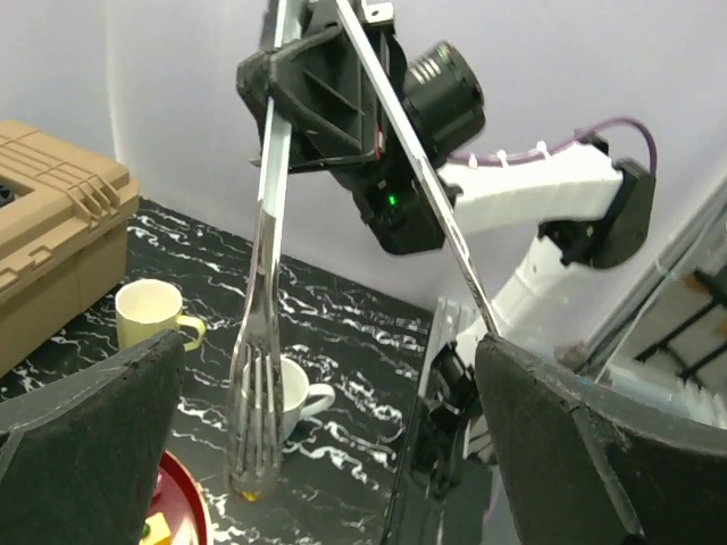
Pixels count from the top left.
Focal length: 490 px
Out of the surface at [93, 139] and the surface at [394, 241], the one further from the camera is the surface at [93, 139].
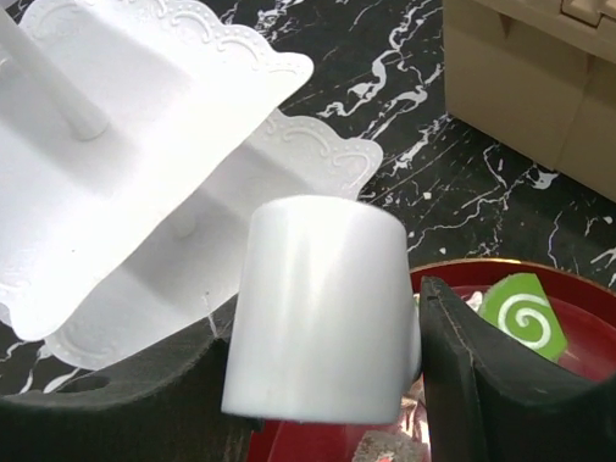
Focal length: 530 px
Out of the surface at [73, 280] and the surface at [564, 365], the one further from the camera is the surface at [564, 365].
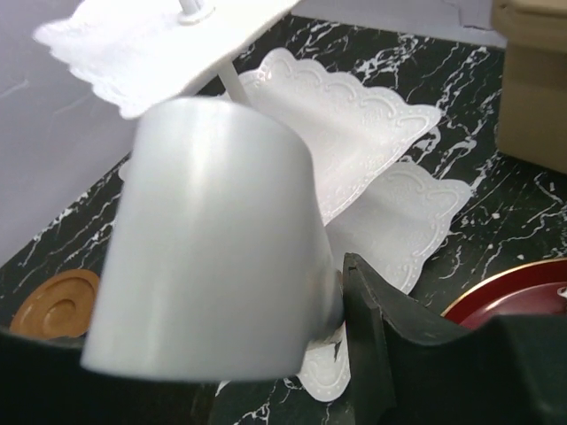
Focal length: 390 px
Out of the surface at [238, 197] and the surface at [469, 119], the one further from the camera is the surface at [469, 119].
